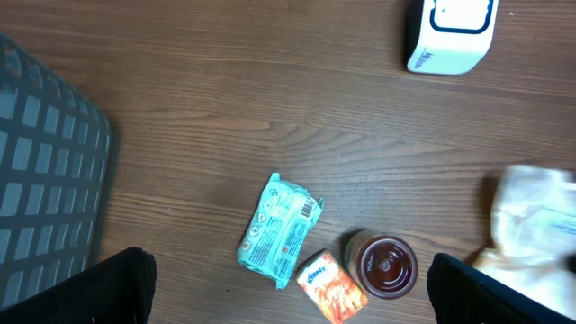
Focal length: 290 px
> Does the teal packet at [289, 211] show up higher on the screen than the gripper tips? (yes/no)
yes
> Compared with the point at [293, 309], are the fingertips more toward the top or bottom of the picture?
top
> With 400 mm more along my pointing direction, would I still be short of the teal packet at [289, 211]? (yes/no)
no
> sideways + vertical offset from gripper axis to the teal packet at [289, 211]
right: 1 mm, down: 143 mm
